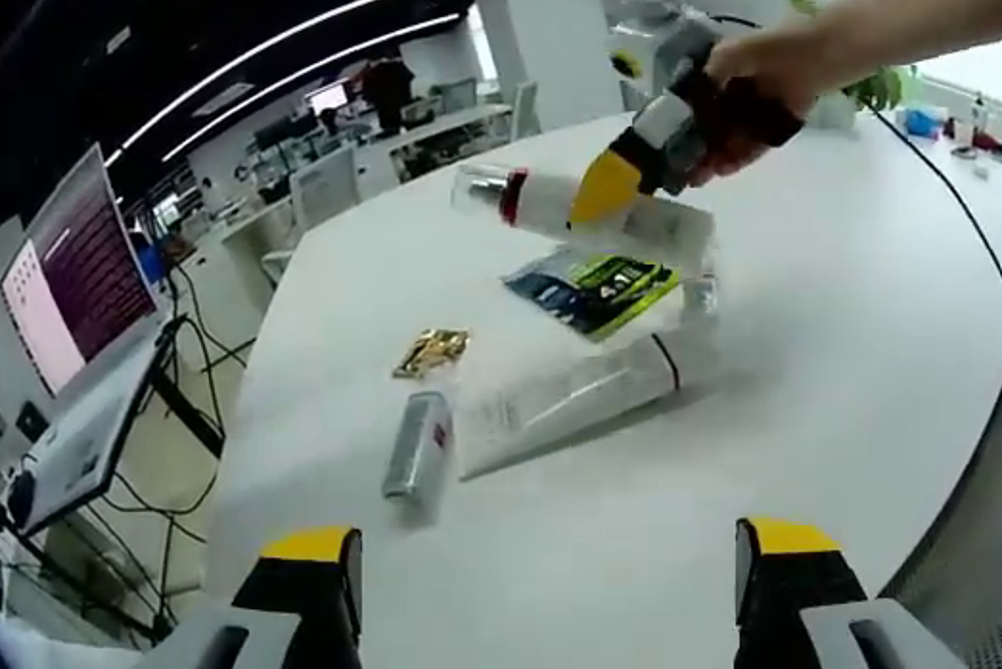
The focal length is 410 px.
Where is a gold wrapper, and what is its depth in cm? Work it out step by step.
Location: (439, 346)
Endpoints: (394, 368), (469, 332)
Size in pixels = sqrt((469 - 394)^2 + (368 - 332)^2) = 83 px
Real size: about 7.9 cm
Distance = focal length * real size / size in pixels = 410 * 7.9 / 83 = 39.0 cm
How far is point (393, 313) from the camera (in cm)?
44.9
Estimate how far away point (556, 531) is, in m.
0.212
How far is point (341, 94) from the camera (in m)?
4.090
